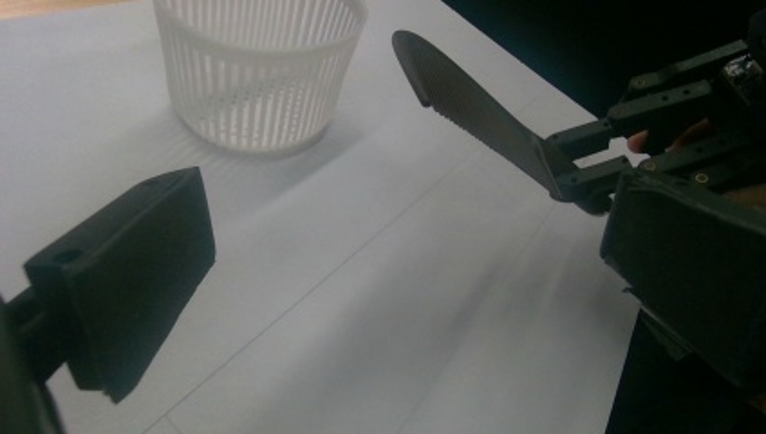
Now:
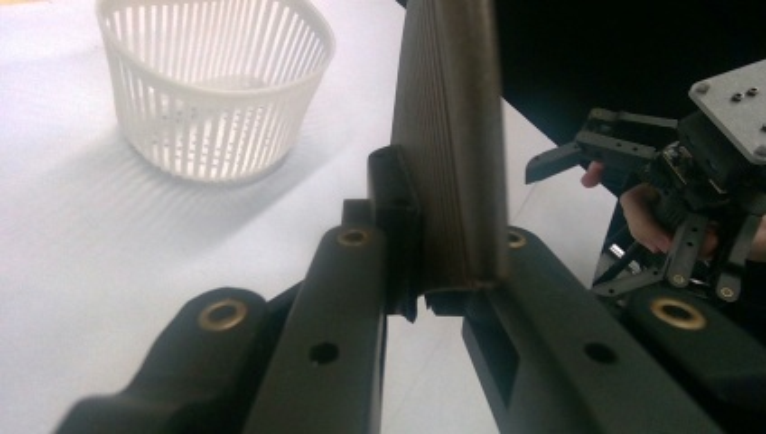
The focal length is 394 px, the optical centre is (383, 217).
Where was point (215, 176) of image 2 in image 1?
[257, 147]
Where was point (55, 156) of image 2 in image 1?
[116, 130]
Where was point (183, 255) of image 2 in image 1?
[228, 217]
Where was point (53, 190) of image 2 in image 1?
[114, 158]
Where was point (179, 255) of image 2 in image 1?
[224, 217]
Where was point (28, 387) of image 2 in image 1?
hidden
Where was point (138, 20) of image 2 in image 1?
[187, 0]
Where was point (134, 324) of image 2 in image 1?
hidden
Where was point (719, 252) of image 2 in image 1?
moved
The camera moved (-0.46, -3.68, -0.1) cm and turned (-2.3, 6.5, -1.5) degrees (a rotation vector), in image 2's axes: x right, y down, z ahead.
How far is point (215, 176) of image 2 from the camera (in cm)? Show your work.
Same point in image 1: (257, 147)
Lens distortion: small
With the camera's turn undone = (257, 147) rotated by (2.3, -6.5, 1.5) degrees = (207, 123)
Disparity in y = 123 - 176 = -53 px
Pixels from centre = 123 - 217 = -94 px
Depth = (focal length × move down - pixels from centre × move ahead) / disparity = (394 × (-3.68) - (-94) × (-0.1)) / (-53) = (-1449.92 - 9.4) / (-53) = -1459.32 / (-53) = 27.5 cm
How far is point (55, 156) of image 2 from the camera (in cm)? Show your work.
Same point in image 1: (116, 130)
Lens distortion: small
With the camera's turn undone = (116, 130) rotated by (2.3, -6.5, 1.5) degrees = (44, 96)
Disparity in y = 96 - 156 = -60 px
Pixels from centre = 96 - 217 = -121 px
Depth = (focal length × move down - pixels from centre × move ahead) / disparity = (394 × (-3.68) - (-121) × (-0.1)) / (-60) = (-1449.92 - 12.1) / (-60) = -1462.02 / (-60) = 24.4 cm
